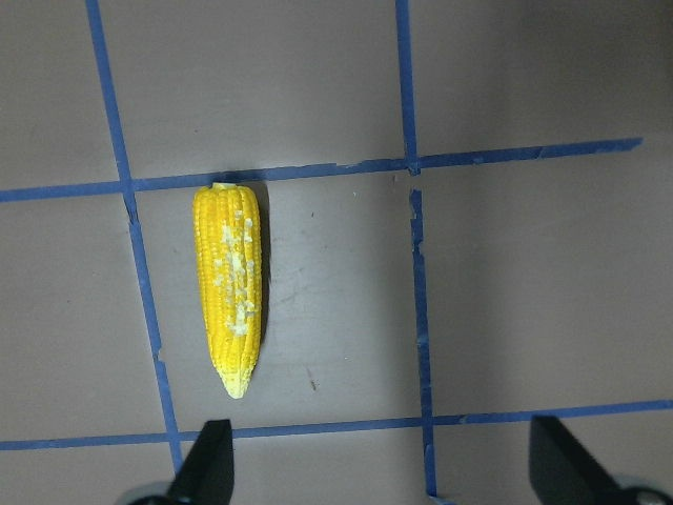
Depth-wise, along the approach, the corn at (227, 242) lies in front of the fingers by 8.6 in.
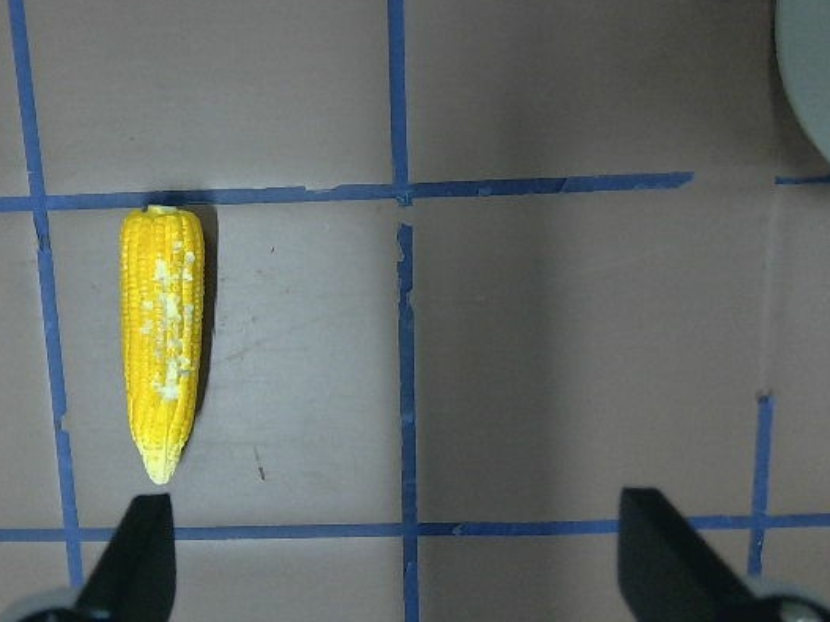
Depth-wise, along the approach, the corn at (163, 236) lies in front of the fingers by 11.4 in.
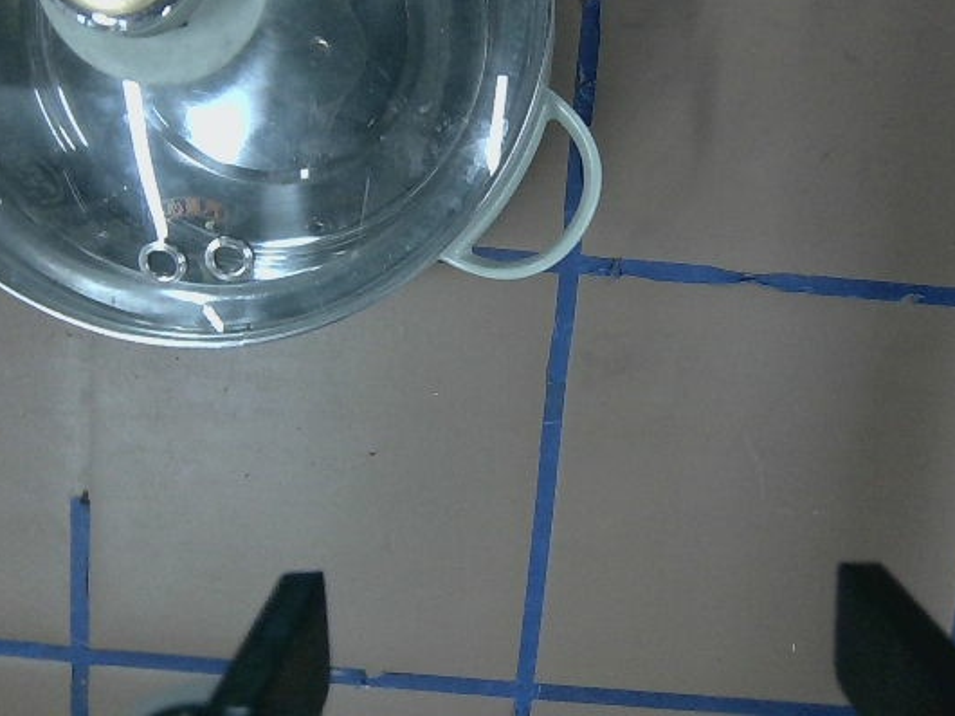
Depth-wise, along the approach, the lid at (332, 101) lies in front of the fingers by 6.6 in.
